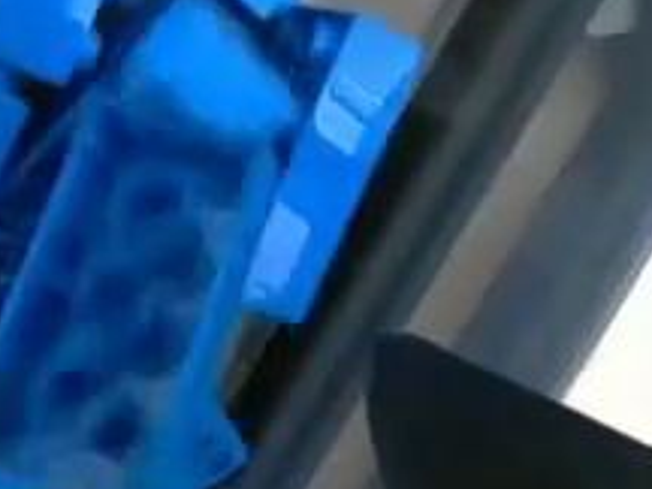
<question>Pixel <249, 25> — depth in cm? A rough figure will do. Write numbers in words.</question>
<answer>Nineteen centimetres.</answer>
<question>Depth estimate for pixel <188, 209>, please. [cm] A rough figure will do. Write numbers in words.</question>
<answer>Nineteen centimetres.</answer>
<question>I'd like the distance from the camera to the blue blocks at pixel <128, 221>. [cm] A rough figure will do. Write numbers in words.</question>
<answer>Eighteen centimetres.</answer>
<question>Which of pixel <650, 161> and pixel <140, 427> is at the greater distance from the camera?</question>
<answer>Pixel <650, 161>.</answer>
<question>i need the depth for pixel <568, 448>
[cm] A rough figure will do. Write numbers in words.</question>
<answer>Eight centimetres.</answer>
